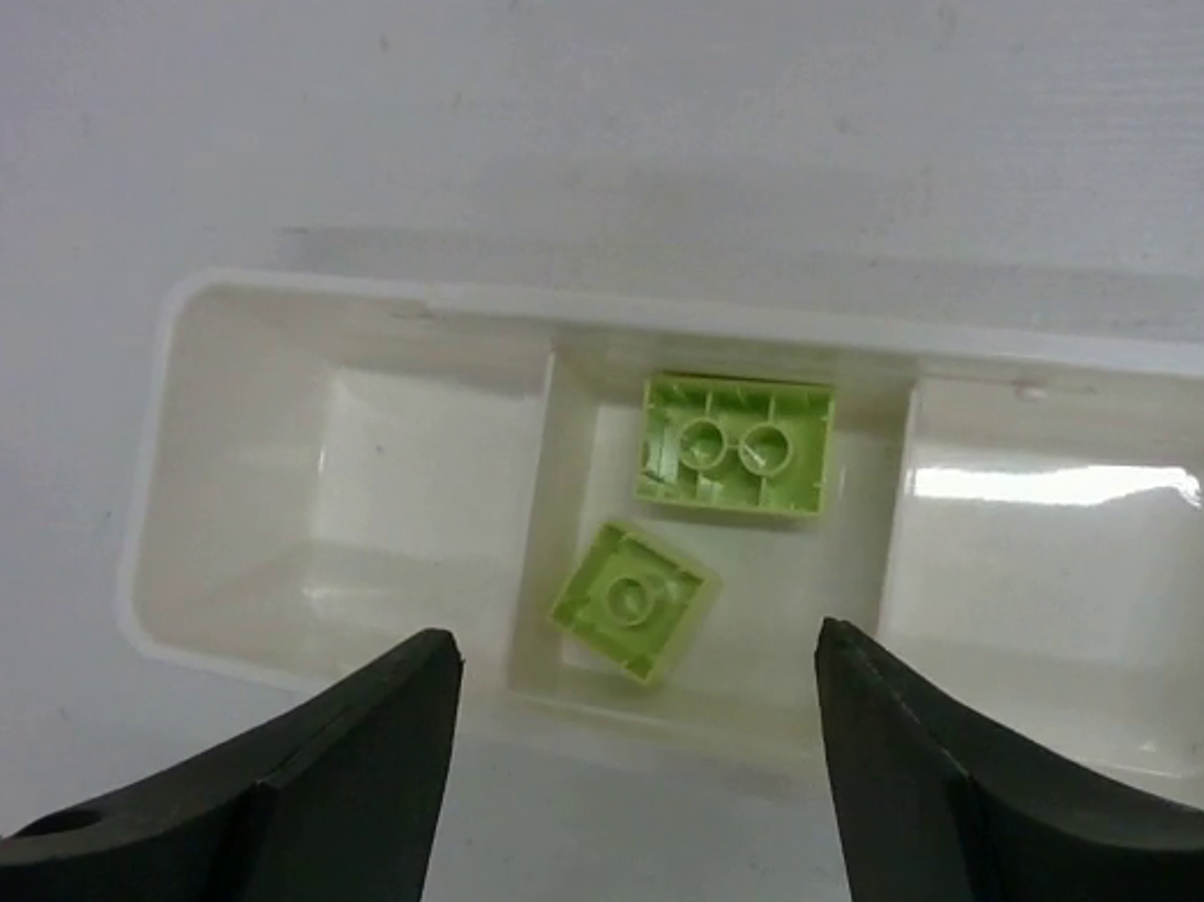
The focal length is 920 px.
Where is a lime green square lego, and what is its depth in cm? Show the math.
Location: (635, 596)
Edge pixels: (580, 566), (691, 636)
Apparent size = sqrt((691 - 580)^2 + (636 - 566)^2) = 131 px
Real size ≈ 3.3 cm
Depth = focal length * real size / apparent size = 920 * 3.3 / 131 = 23.2 cm
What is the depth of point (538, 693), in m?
0.23
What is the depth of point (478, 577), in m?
0.26
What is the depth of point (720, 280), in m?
0.25
